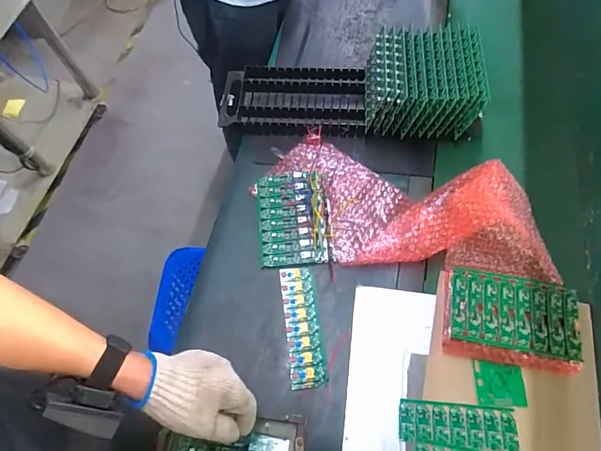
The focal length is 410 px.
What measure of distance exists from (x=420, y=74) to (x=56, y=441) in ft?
2.28

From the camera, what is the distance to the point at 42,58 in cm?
150.2

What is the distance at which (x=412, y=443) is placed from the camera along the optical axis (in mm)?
495

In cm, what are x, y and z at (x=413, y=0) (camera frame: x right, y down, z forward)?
(23.7, -47.4, 85.8)

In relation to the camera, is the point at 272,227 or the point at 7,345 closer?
the point at 7,345

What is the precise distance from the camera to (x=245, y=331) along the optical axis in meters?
0.59

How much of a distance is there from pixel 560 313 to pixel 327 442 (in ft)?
1.11

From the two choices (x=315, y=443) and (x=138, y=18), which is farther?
(x=138, y=18)

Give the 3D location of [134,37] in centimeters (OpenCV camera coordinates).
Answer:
(-74.9, -84.6, 183.7)

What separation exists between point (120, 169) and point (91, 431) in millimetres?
1483

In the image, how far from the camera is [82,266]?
1.48 metres

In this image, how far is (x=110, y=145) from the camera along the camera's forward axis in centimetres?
173.9

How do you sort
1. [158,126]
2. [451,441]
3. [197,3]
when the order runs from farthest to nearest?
[158,126], [197,3], [451,441]

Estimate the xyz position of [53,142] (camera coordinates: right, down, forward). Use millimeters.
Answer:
(-951, -319, 1572)

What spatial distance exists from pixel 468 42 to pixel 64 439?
2.601 ft

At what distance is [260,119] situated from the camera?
0.73 m

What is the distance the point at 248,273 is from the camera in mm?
633

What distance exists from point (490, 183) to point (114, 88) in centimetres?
173.2

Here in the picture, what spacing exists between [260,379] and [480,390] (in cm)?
28.8

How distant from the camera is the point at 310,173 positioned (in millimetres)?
680

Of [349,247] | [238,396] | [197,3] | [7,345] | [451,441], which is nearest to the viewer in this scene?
[7,345]

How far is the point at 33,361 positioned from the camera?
0.37m

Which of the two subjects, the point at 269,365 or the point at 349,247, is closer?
the point at 269,365
